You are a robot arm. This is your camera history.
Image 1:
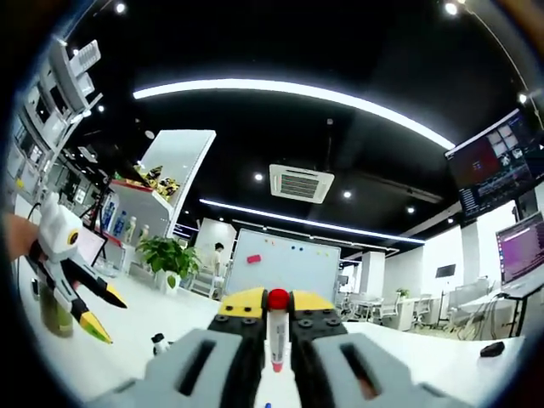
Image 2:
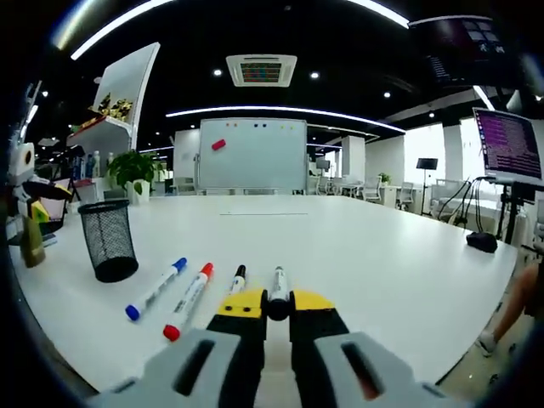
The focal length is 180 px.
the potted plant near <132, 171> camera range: 2ft
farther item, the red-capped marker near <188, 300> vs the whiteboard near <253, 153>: the whiteboard
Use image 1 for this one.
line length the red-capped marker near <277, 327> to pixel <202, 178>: 15ft
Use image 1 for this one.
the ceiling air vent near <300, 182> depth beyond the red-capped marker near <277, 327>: 9ft
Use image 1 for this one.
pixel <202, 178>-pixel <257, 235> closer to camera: pixel <257, 235>
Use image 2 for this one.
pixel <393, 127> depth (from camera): 14ft
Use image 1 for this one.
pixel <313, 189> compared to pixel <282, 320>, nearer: pixel <282, 320>
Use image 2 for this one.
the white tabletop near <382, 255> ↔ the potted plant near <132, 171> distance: 3ft
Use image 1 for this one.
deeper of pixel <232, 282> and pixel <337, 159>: pixel <337, 159>
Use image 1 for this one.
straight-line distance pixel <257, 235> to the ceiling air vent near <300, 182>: 5ft
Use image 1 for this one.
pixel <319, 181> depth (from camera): 9ft
